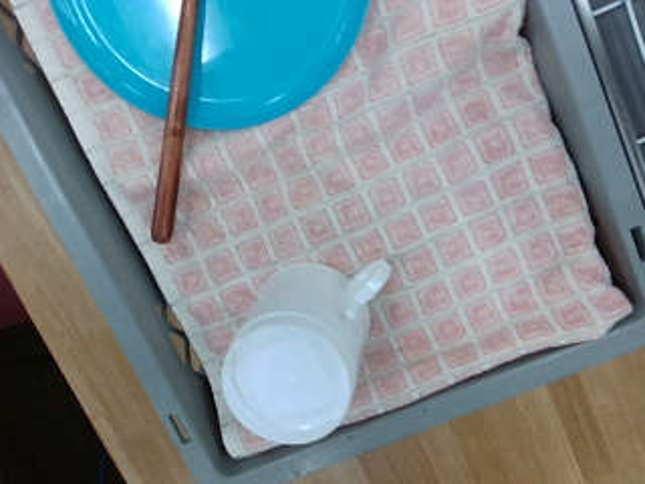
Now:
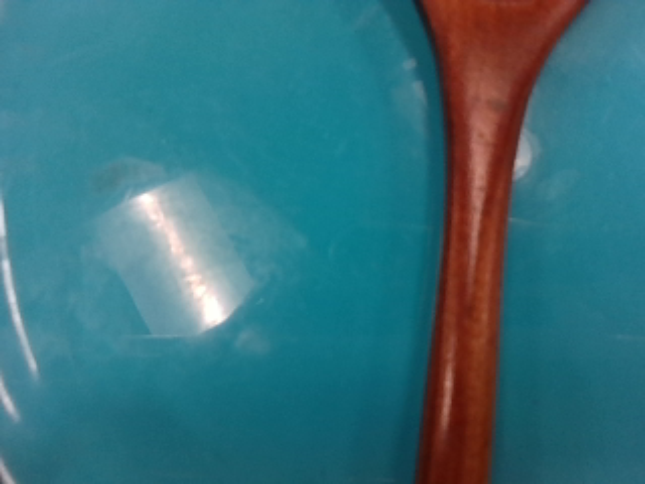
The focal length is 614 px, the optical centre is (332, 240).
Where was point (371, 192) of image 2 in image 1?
out of view
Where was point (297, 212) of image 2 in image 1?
out of view
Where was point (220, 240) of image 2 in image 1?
out of view
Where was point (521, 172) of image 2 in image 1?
out of view
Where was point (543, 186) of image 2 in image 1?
out of view
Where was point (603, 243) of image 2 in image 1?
out of view
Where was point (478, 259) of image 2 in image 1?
out of view
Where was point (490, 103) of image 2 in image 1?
out of view
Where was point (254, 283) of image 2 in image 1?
out of view
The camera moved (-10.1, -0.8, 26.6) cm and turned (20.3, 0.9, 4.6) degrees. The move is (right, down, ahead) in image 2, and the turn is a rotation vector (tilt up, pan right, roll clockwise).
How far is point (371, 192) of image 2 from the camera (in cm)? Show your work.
Match in image 1: out of view, so can't triangulate
Depth by eye ≈ 8.9 cm
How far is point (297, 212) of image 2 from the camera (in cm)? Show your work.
Match in image 1: out of view, so can't triangulate
Depth by eye ≈ 8.9 cm
